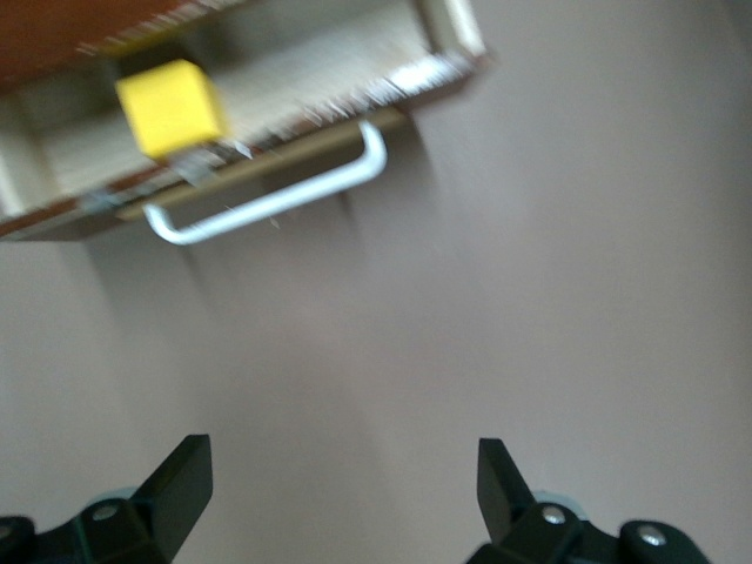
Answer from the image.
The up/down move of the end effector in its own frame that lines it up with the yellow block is 16 centimetres up.
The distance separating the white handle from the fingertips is 21 centimetres.
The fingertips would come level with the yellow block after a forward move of 15 centimetres.
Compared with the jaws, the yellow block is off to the left.
